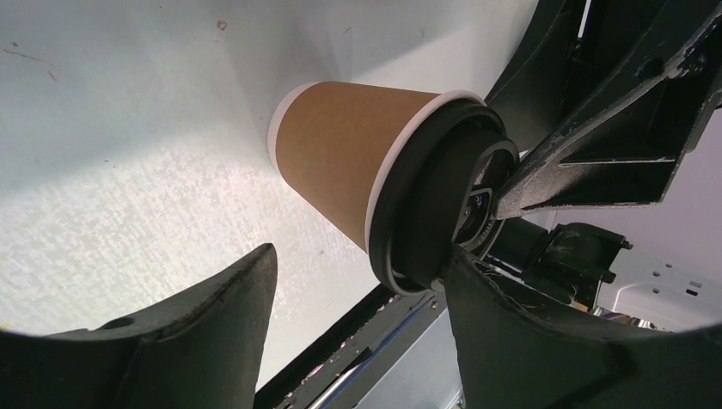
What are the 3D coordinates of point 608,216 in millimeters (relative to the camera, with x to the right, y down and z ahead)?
(475, 22, 703)

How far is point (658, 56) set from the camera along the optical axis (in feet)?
0.455

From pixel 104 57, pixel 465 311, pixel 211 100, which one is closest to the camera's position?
pixel 465 311

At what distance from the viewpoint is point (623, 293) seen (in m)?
0.370

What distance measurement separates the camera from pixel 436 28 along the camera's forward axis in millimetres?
261

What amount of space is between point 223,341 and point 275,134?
12.3 cm

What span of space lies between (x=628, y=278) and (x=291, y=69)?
1.272ft

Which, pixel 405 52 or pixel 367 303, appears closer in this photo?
pixel 405 52

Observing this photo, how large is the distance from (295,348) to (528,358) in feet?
0.844

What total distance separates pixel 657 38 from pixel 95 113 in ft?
0.711

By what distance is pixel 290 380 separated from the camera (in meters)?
0.314

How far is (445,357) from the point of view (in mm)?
607

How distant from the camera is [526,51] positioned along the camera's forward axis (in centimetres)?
19.3

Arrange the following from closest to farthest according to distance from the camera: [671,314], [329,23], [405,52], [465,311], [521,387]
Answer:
[521,387], [465,311], [329,23], [405,52], [671,314]

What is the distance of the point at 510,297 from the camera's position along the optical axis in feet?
0.287

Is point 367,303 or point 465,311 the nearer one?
point 465,311

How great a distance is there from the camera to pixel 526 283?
1.466ft

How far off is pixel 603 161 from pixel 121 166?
0.208 m

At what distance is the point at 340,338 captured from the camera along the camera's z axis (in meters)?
0.345

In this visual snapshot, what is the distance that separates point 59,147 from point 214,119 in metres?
0.060

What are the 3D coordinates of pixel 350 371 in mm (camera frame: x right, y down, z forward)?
(-11, 172, 379)

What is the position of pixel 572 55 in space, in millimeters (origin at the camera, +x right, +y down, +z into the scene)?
(112, -79, 194)
